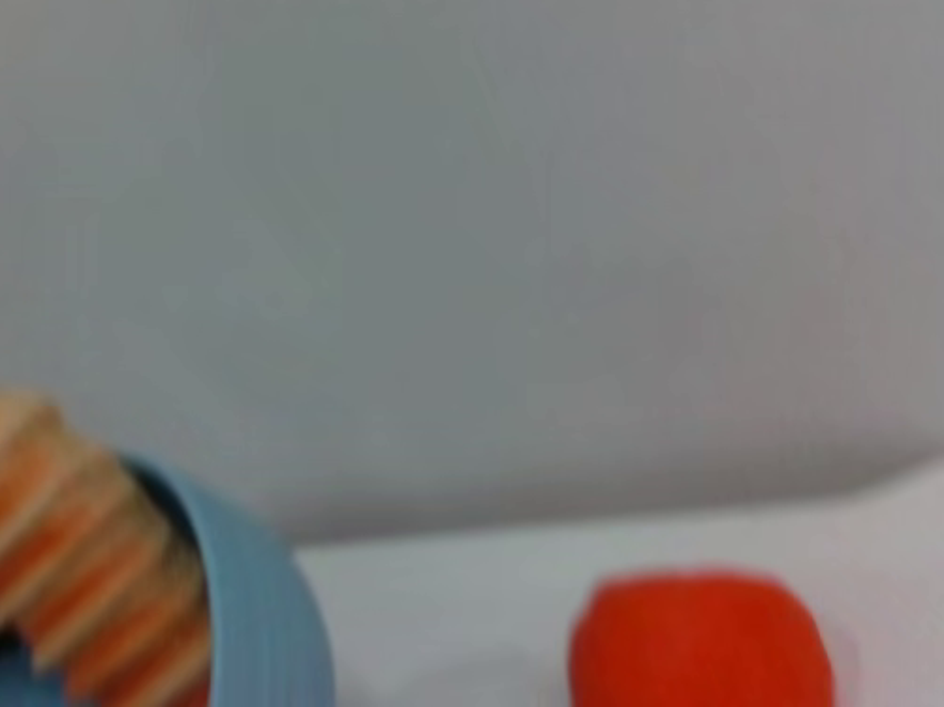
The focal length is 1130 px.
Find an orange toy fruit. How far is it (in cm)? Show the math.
Location: (711, 640)
Edge pixels: (572, 640), (820, 640)
Size in the image = 820 - 572 = 248 px
Real size ~ 7.5 cm
Distance from the camera = focal length * real size / size in the image = 1130 * 7.5 / 248 = 34.2 cm
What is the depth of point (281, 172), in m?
0.503
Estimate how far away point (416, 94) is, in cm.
46.4
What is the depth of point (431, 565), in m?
0.525
